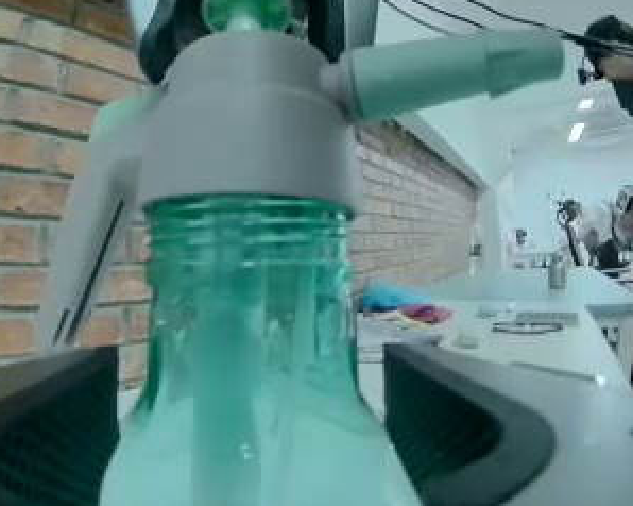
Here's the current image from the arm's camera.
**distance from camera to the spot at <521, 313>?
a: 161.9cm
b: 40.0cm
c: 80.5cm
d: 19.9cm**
c

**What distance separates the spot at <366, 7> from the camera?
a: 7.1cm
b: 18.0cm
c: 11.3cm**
c

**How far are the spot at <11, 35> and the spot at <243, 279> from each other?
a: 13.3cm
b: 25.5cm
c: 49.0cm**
c

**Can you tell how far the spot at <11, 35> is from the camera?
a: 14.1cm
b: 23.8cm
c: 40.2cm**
b

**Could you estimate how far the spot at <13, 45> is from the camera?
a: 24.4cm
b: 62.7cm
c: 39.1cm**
a

